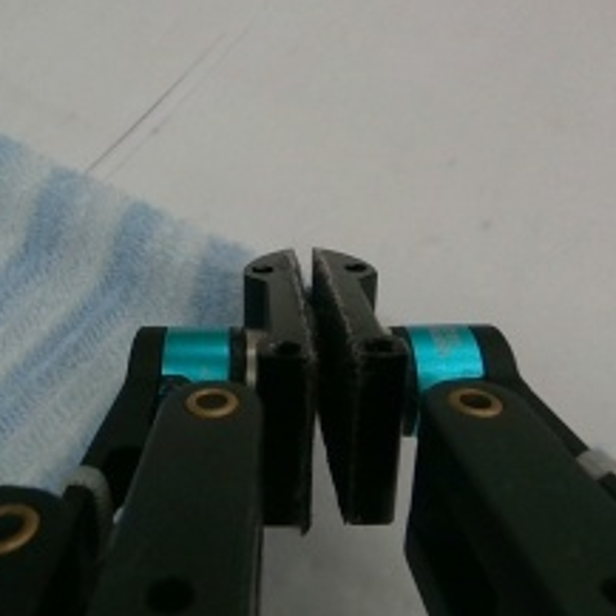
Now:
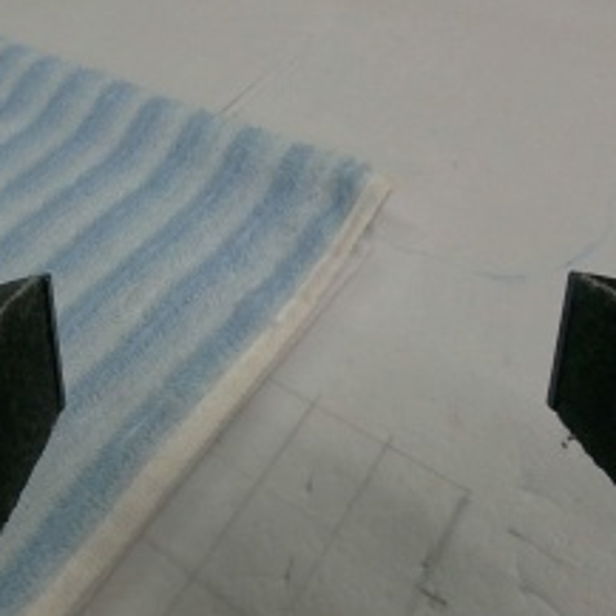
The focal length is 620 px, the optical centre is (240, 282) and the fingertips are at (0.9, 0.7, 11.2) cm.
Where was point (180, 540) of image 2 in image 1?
out of view
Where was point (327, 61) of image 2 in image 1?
[290, 38]
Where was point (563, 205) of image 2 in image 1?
out of view
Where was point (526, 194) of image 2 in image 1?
[598, 279]
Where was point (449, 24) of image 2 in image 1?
out of view
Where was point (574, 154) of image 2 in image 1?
out of view
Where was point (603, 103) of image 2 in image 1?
out of view
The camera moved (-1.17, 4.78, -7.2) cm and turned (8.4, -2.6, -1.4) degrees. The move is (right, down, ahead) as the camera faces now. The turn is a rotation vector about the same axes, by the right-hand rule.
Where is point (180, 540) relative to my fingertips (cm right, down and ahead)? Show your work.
Same point in image 1: out of view, so can't triangulate
Estimated depth ≈ 13.1 cm
Right of the camera = (x − centre x) × depth ÷ focal length = (180 − 240) × 13.1 ÷ 620 = -1.3 cm
Down from the camera = (y − centre y) × depth ÷ focal length = (540 − 282) × 13.1 ÷ 620 = 5.5 cm
From the fingertips = (right, down, depth) − fingertips = (-1.3, 5.5, 13.1) − (0.9, 0.7, 11.2) = (-2.2, 4.8, 1.9) cm
Would closing now pinch that exact spot? no
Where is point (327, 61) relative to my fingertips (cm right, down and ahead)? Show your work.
Same point in image 1: (290, 38)
Lens distortion: small
With the camera's turn undone = (290, 38) rotated by (-8.4, 2.6, 1.4) degrees = (320, 139)
Parallax in y = 139 − 61 = 78 px
Pixels from centre = 139 − 282 = -143 px
Depth = (focal length × move down − pixels from centre × move ahead) ÷ parallax = (620 × 4.78 − (-143) × (-7.2)) ÷ 78 = (2963.6 − 1029.6) ÷ 78 = 1934 ÷ 78 = 24.8 cm
Right of the camera = (x − centre x) × depth ÷ focal length = (327 − 240) × 24.8 ÷ 620 = 3.5 cm
Down from the camera = (y − centre y) × depth ÷ focal length = (61 − 282) × 24.8 ÷ 620 = -8.8 cm
From the fingertips = (right, down, depth) − fingertips = (3.5, -8.8, 24.8) − (0.9, 0.7, 11.2) = (2.6, -9.5, 13.6) cm
Would closing now pinch that exact spot? no
